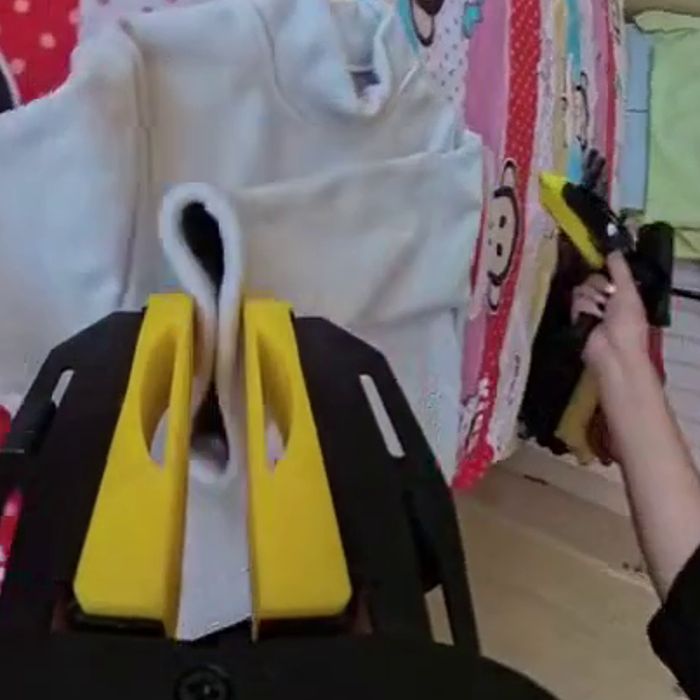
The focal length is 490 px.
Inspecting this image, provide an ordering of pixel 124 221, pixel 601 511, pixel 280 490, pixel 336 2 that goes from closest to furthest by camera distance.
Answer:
pixel 280 490 → pixel 124 221 → pixel 336 2 → pixel 601 511

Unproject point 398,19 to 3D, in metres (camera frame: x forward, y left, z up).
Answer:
(0.307, -0.047, 0.234)

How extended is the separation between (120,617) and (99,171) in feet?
0.528

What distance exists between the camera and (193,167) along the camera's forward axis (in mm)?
224

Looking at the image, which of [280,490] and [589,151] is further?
[589,151]

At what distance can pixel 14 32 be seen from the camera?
0.146m

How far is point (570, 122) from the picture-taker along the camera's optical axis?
2.530 feet

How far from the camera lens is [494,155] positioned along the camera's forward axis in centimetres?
54.1

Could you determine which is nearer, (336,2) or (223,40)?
(223,40)

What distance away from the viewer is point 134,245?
0.620 feet

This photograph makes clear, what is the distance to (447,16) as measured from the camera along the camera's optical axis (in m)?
0.421

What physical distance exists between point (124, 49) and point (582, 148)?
913 millimetres

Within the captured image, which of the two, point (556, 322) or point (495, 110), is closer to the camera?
point (495, 110)

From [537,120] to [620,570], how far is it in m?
1.694

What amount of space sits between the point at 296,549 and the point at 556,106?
32.31 inches

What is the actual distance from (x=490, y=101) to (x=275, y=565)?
575mm

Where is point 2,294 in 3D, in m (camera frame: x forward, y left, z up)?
(0.167, 0.143, 0.022)

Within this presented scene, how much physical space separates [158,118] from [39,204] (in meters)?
0.075

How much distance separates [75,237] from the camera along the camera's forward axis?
0.170 metres

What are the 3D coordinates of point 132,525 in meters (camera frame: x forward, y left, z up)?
(0.067, 0.032, -0.028)

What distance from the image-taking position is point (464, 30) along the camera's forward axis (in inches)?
17.72

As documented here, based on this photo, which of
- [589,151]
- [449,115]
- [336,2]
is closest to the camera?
[336,2]

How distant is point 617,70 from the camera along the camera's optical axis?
3.344 feet
